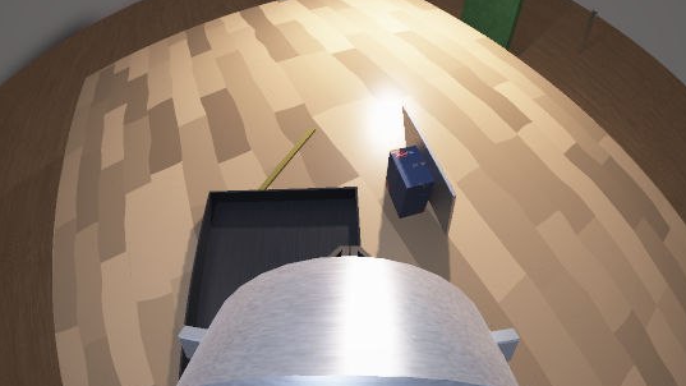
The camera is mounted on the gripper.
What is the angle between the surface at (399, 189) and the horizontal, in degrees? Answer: 90
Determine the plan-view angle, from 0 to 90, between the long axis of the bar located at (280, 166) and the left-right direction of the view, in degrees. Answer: 61
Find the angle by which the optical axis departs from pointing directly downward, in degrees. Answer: 34
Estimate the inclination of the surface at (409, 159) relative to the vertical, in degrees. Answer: 90
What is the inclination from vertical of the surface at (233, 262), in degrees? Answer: 90
